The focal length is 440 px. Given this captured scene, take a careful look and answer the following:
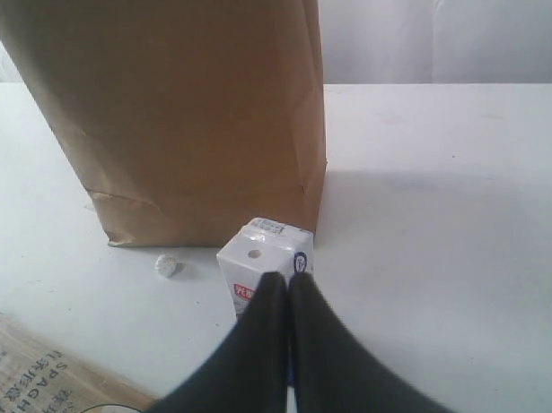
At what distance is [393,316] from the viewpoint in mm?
340

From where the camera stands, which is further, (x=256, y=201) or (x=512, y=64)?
(x=512, y=64)

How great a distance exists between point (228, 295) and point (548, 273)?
0.258 m

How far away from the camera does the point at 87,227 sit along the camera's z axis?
0.489 metres

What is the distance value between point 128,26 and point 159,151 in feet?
0.337

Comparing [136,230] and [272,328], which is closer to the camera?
[272,328]

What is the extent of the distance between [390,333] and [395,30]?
0.565 metres

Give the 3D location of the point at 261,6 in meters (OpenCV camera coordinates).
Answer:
(-0.009, -0.122, 0.267)

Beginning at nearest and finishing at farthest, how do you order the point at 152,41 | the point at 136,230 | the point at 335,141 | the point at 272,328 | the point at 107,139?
the point at 272,328, the point at 152,41, the point at 107,139, the point at 136,230, the point at 335,141

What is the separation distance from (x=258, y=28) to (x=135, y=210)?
0.713 ft

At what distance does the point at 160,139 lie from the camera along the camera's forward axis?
348 mm

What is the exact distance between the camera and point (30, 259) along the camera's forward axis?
45.4 centimetres

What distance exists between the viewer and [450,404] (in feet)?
0.924

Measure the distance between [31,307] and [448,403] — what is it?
1.129 feet

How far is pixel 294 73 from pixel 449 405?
0.791 ft

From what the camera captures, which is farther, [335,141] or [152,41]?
[335,141]

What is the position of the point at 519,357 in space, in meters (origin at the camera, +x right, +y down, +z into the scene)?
(0.162, 0.100, 0.301)

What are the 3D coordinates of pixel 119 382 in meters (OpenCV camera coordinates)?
(-0.108, 0.123, 0.316)

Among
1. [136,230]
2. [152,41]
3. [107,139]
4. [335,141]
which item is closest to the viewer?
[152,41]

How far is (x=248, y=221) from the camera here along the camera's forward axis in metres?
0.402

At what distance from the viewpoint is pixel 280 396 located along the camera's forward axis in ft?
0.210

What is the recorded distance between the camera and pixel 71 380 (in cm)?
31.5

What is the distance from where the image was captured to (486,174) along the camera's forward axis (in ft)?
1.540
